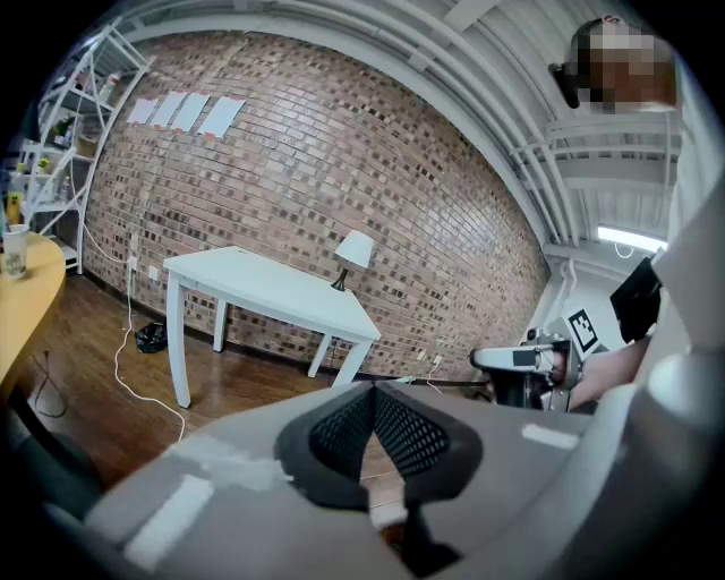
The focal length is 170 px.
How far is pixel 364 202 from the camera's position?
1.025 metres

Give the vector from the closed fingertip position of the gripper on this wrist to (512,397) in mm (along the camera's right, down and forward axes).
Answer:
(186, 78, 57)

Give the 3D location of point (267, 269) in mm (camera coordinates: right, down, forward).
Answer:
(-485, -145, 777)

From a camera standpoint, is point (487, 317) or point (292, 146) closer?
point (292, 146)

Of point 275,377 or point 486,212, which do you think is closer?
point 275,377

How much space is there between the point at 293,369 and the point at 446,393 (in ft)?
5.705

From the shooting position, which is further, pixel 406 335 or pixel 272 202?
pixel 406 335

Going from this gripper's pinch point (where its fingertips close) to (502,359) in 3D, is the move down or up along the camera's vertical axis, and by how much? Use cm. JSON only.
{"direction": "down", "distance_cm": 2.0}

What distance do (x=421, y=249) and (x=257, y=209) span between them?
1154 mm

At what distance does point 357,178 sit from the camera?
37.82 inches

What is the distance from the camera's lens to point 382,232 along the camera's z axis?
3.690 ft

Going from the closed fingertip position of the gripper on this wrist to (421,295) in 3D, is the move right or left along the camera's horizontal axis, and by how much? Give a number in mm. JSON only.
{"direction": "right", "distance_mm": 456}

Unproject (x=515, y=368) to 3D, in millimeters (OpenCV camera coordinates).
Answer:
(174, 82, 153)

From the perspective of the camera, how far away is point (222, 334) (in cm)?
98.2

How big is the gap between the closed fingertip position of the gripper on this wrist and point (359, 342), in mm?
573

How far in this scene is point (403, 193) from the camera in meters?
1.069

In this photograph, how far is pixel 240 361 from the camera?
1.045 meters

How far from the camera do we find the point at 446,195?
3.783 feet

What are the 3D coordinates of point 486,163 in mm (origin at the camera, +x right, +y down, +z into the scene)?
(1107, -1240, 1142)

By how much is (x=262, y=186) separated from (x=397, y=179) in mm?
864

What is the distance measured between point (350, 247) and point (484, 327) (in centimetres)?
187.5

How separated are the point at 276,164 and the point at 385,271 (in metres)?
0.996

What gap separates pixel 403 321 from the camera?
1418 millimetres

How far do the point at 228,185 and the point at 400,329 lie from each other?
5.302 ft

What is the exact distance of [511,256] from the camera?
159.2 centimetres

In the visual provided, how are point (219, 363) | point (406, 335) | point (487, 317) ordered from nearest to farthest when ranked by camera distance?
point (219, 363) → point (406, 335) → point (487, 317)

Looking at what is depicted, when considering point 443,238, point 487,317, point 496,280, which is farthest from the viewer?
point 487,317
